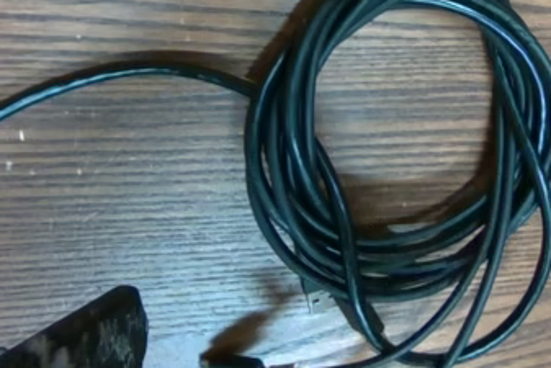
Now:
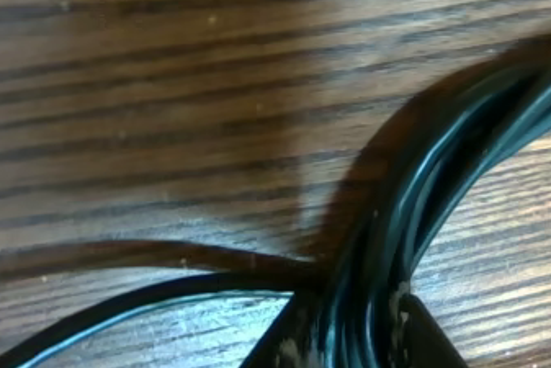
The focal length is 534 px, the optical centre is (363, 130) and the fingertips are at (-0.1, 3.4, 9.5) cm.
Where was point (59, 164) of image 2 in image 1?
out of view
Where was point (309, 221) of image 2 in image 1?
[259, 55]
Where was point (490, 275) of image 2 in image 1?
[375, 122]
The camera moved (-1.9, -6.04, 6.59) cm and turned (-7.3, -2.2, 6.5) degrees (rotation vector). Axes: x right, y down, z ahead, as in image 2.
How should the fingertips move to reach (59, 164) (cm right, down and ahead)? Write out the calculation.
Match in image 1: out of view, so can't triangulate
Estimated depth ≈ 8.9 cm
Right of the camera = (x − centre x) × depth ÷ focal length = (59 − 363) × 8.9 ÷ 534 = -5.1 cm
Down from the camera = (y − centre y) × depth ÷ focal length = (164 − 130) × 8.9 ÷ 534 = 0.6 cm
From the fingertips = (right, down, depth) − fingertips = (-5.1, 0.6, 8.9) − (-0.1, 3.4, 9.5) = (-5.0, -2.8, -0.6) cm
Is that point where the fingertips would close? no
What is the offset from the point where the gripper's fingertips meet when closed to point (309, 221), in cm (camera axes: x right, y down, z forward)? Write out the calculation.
Match in image 1: (259, 55)
Lens distortion: small
With the camera's turn undone = (259, 55) rotated by (7.3, 2.2, -6.5) degrees = (266, -4)
Disparity in y = -4 − 221 = -225 px
Pixels from centre = -4 − 130 = -134 px
Depth = (focal length × move down − pixels from centre × move ahead) ÷ disparity = (534 × (-6.04) − (-134) × 6.59) ÷ (-225) = (-3225.36 − (-883.06)) ÷ (-225) = -2342.3 ÷ (-225) = 10.4 cm
Right of the camera = (x − centre x) × depth ÷ focal length = (309 − 363) × 10.4 ÷ 534 = -1.1 cm
Down from the camera = (y − centre y) × depth ÷ focal length = (221 − 130) × 10.4 ÷ 534 = 1.8 cm
From the fingertips = (right, down, depth) − fingertips = (-1.1, 1.8, 10.4) − (-0.1, 3.4, 9.5) = (-1.0, -1.6, 0.9) cm
Is that point where the fingertips would close? maybe
